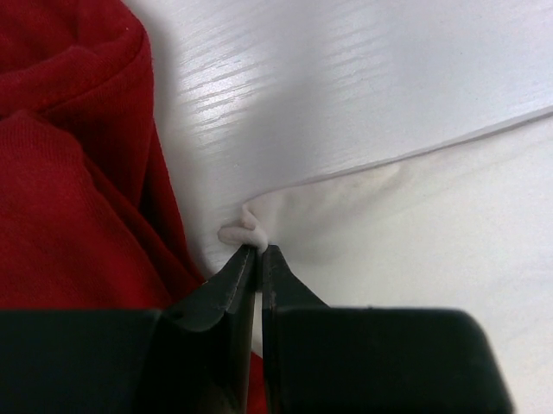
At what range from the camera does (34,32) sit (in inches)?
4.09

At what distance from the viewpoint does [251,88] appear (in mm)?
122

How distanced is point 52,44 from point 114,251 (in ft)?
0.226

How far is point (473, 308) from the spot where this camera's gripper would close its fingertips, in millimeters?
103

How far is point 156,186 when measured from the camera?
129 millimetres

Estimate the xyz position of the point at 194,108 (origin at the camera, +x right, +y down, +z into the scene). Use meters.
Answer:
(-0.029, -0.039, 0.125)

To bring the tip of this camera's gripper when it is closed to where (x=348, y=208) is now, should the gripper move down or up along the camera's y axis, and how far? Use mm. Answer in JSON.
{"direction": "up", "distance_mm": 19}

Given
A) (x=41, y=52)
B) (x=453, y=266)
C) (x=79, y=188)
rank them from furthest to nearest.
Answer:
(x=453, y=266) > (x=41, y=52) > (x=79, y=188)

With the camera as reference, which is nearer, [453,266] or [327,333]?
[327,333]

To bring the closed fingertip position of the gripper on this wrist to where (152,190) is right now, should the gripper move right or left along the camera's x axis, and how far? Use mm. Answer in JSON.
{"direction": "left", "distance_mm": 41}

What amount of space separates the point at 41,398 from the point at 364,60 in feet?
0.403

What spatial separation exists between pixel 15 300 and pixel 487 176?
165 millimetres

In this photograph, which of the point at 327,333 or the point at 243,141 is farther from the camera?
the point at 243,141

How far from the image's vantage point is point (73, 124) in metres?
0.096

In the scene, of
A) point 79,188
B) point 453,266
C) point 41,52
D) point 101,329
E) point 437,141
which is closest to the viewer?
point 101,329

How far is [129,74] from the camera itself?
0.098 metres

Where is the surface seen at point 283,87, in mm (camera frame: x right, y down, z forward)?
(4, -45, 121)

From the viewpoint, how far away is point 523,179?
0.131 metres

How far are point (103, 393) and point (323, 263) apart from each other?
125 mm

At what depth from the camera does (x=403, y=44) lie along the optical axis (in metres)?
0.114

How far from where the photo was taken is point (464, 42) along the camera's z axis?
4.45 inches

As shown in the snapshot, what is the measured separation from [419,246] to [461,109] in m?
0.057

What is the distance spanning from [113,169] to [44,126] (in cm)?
3.0

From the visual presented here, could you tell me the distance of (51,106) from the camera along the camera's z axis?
0.091 m

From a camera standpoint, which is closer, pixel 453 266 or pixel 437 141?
pixel 437 141

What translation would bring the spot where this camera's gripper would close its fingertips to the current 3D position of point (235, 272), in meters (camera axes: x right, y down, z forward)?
(-0.006, 0.002, -0.042)

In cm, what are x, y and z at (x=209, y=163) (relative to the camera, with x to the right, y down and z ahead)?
(-2.5, -1.9, 13.3)
